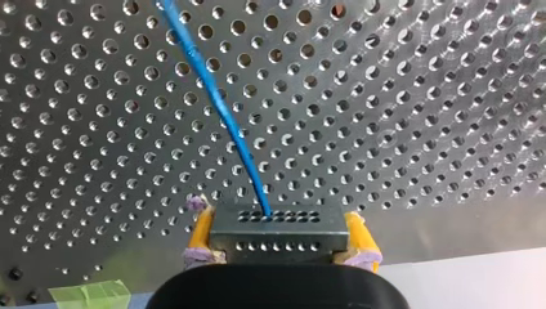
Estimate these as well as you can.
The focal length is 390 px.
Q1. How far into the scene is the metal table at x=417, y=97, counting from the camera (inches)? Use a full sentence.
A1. Seen from the camera, the metal table at x=417, y=97 lies at a depth of 10 in.

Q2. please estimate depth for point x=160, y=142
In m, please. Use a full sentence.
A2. The distance from the camera to point x=160, y=142 is 0.28 m.

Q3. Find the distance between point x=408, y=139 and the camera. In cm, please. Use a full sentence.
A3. The camera is separated from point x=408, y=139 by 28 cm.

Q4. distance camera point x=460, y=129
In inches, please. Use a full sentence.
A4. In this image, the depth of point x=460, y=129 is roughly 11 in.

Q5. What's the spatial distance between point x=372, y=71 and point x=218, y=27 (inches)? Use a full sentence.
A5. The distance from point x=372, y=71 to point x=218, y=27 is 4 in.

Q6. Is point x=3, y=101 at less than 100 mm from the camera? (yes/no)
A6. No.

